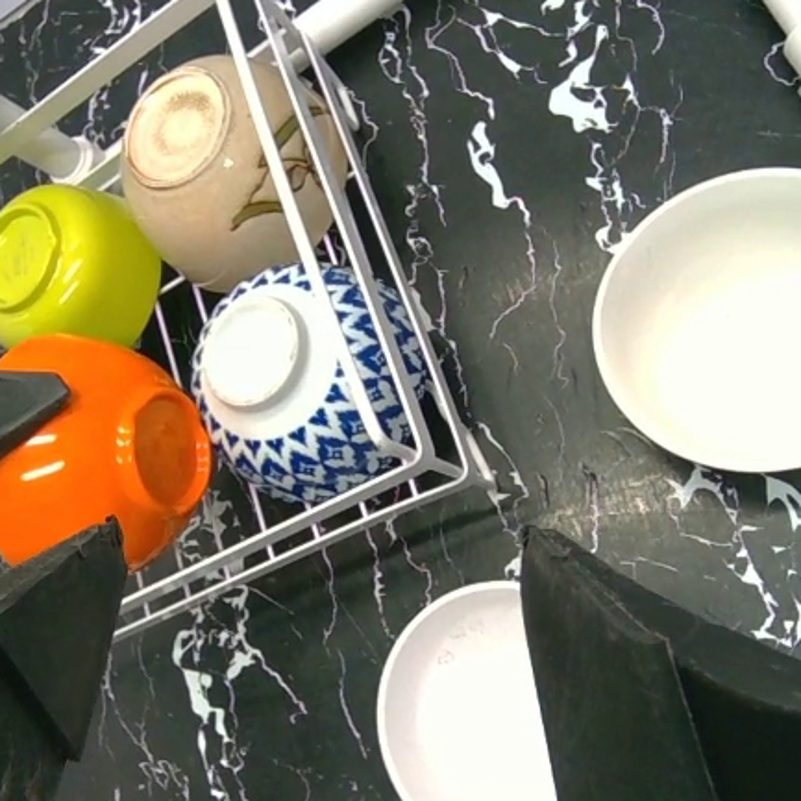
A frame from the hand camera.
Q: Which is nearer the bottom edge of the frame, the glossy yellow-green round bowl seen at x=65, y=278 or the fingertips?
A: the fingertips
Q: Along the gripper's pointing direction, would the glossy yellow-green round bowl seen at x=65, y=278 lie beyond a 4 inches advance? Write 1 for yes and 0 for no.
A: 1
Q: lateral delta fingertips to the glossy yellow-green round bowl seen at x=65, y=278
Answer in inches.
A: 5.5 inches to the left
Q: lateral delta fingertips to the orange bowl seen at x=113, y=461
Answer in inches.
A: 3.4 inches to the left
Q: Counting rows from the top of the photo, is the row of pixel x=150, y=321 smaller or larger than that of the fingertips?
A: smaller
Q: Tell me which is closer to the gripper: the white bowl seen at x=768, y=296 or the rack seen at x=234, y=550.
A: the rack
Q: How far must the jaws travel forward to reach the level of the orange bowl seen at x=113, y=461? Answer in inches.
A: 4.6 inches
